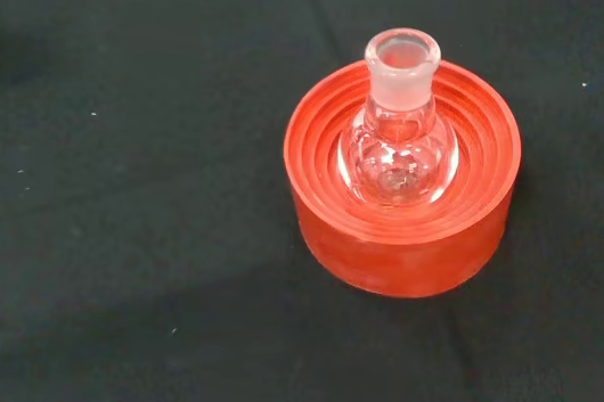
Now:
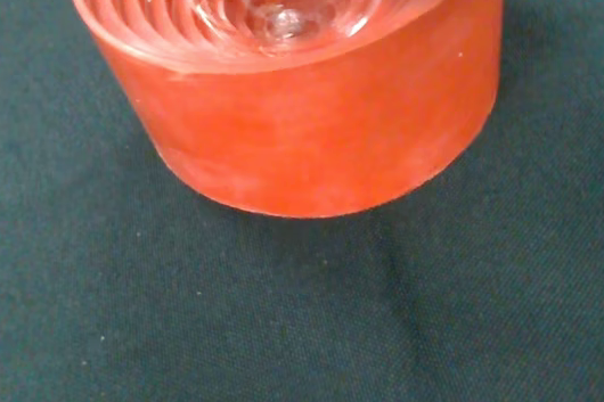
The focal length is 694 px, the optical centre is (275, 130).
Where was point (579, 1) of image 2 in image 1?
[550, 169]
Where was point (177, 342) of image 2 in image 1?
[344, 364]
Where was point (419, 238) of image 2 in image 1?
[467, 312]
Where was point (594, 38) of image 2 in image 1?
[558, 194]
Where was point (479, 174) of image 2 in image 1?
[497, 276]
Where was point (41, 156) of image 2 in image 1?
[242, 250]
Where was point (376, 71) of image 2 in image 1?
[456, 241]
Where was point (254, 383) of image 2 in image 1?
[388, 386]
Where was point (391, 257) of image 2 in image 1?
[453, 322]
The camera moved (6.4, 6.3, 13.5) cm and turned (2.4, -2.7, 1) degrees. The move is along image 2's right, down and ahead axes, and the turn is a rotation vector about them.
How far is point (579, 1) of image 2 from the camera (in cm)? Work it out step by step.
In image 1: (550, 169)
Lens distortion: small
Corrected for the turn = (550, 169) rotated by (-2.4, 2.7, -1) degrees = (590, 194)
Disparity in y = 194 - 1 = 193 px
Pixels from centre = 194 - 130 = 64 px
Depth = (focal length * move down - pixels from centre * move ahead) / disparity = (694 * 6.3 - 64 * 13.5) / 193 = (4372.2 - 864) / 193 = 3508.2 / 193 = 18.2 cm
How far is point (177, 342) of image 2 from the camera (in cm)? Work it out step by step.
In image 1: (344, 364)
Lens distortion: small
Corrected for the turn = (344, 364) rotated by (-2.4, 2.7, -1) degrees = (383, 397)
Disparity in x = 383 - 177 = 206 px
Pixels from centre = 383 - 275 = 108 px
Depth = (focal length * move right - pixels from centre * move ahead) / disparity = (694 * 6.4 - 108 * 13.5) / 206 = (4441.6 - 1458) / 206 = 2983.6 / 206 = 14.5 cm
